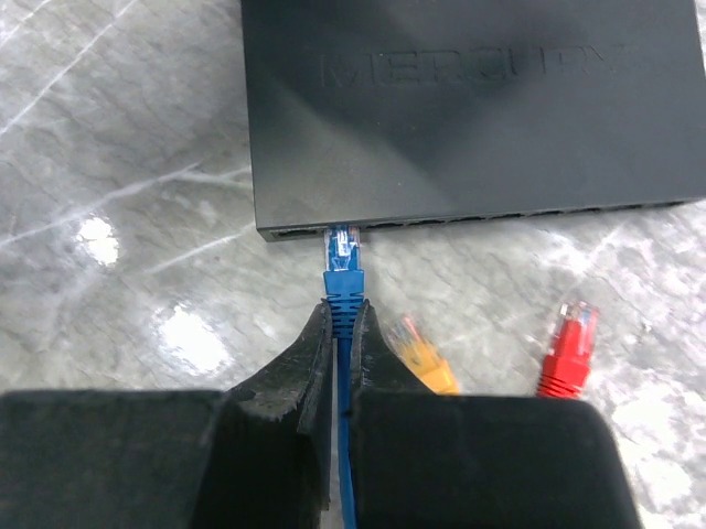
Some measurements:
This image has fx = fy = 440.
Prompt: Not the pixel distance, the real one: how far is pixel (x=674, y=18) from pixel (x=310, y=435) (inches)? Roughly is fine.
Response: 7 inches.

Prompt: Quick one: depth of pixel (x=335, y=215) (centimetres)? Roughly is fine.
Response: 13 centimetres.

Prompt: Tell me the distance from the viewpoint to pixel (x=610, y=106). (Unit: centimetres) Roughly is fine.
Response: 15 centimetres.

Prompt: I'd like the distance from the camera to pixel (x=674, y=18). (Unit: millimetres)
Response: 152 millimetres.

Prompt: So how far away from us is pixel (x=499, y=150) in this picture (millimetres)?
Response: 138 millimetres.

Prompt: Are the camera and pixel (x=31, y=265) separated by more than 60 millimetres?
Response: Yes.

